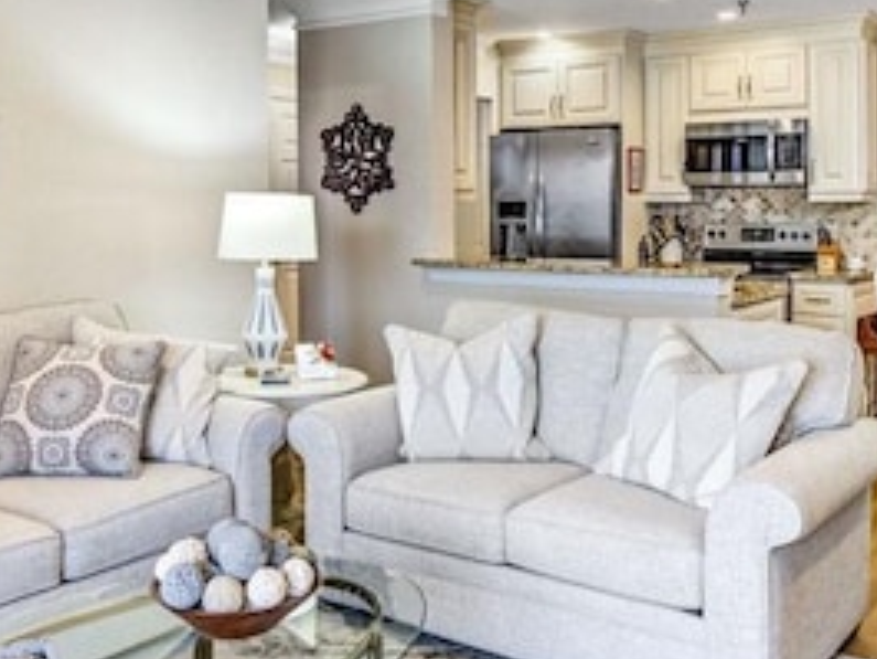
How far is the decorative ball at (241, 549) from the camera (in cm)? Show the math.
Edge pixels: (206, 549), (270, 549)
True size ≈ 12.3 cm
Size in pixels = 270 - 206 = 64 px
Focal length ≈ 1160 px
Depth = focal length × true size / size in pixels = 1160 × 12.3 / 64 = 222.9 cm
